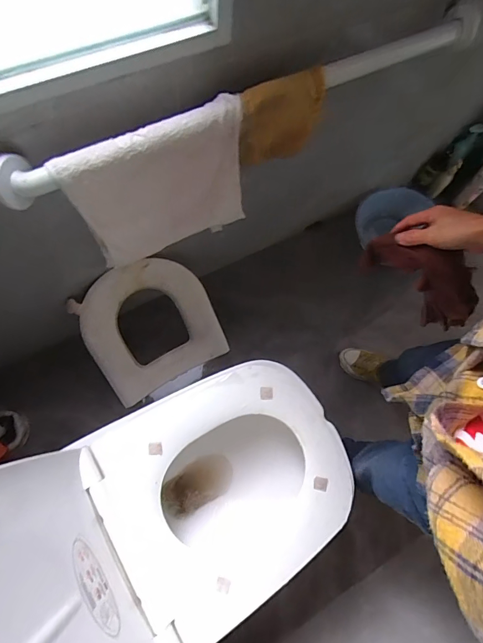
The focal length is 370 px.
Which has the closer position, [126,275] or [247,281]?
[126,275]

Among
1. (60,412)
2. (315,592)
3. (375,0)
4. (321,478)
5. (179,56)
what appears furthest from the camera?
(60,412)

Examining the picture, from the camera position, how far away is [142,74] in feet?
1.847

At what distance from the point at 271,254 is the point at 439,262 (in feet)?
3.064

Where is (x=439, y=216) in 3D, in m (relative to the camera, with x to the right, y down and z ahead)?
(0.273, -0.145, 0.515)

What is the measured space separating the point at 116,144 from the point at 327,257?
3.517 ft

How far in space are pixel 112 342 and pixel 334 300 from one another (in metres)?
0.839

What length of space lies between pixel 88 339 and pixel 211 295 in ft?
1.483

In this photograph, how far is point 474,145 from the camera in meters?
1.403

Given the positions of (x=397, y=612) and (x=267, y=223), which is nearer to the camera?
(x=397, y=612)

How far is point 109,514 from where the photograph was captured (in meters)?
0.703

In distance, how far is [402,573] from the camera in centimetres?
102.0

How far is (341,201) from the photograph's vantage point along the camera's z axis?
1440 millimetres

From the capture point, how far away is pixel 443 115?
121.8 cm

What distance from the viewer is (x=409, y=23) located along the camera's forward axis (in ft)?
3.363

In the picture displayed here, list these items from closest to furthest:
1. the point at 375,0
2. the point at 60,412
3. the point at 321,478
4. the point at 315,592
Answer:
1. the point at 321,478
2. the point at 375,0
3. the point at 315,592
4. the point at 60,412

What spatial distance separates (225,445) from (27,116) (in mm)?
792

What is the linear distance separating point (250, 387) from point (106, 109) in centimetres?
59.0

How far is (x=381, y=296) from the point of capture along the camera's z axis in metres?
1.473

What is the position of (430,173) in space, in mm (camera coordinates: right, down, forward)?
(802, -628, 1585)

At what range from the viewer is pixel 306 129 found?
723 mm

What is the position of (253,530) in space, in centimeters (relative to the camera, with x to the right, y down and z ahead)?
(2.5, 41.9, 74.8)

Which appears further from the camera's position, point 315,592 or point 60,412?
point 60,412
